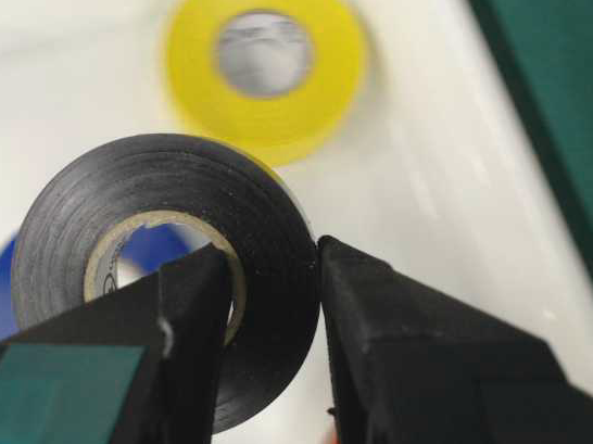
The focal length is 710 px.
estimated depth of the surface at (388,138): 27.5 centimeters
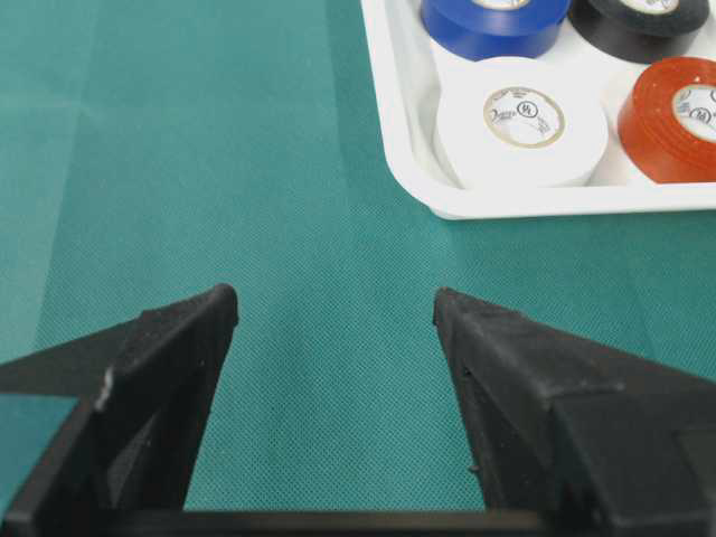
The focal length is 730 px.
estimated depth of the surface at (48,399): 8.6 centimeters
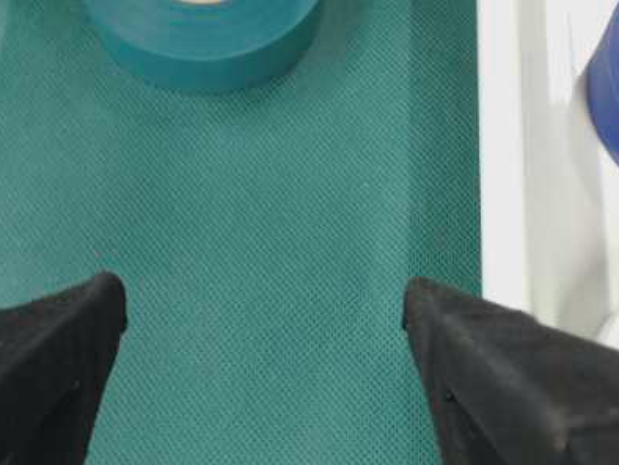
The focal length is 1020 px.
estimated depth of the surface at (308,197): 28.1 centimeters
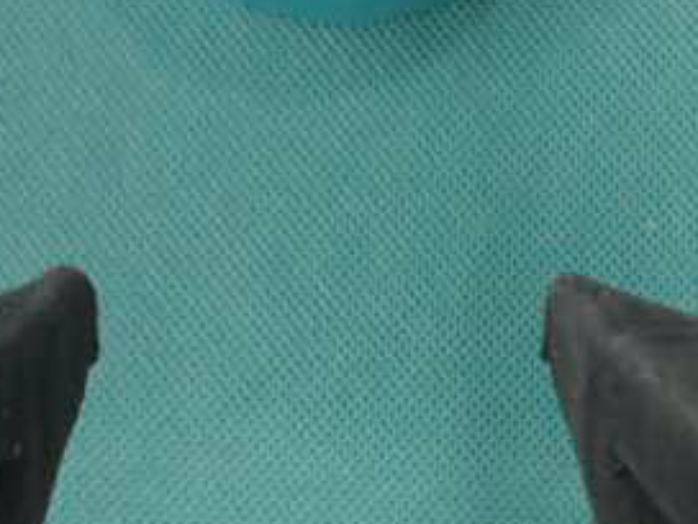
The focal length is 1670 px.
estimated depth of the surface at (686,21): 24.9 centimeters
